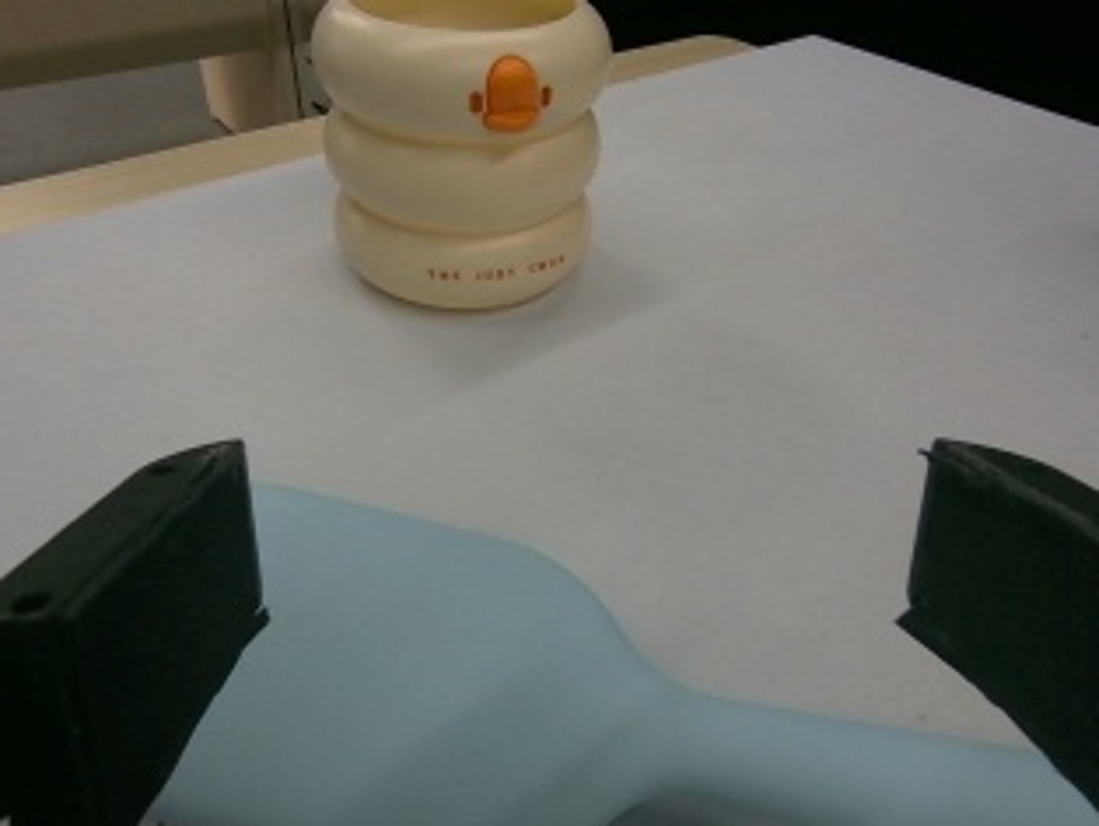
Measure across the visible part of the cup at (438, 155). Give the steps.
Physical size ~ 9.6 cm
Endpoints: (327, 155), (596, 155)
Size in pixels = 596 - 327 = 269 px
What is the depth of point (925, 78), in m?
0.56
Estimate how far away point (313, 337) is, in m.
0.28
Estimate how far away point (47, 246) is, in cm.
30.9
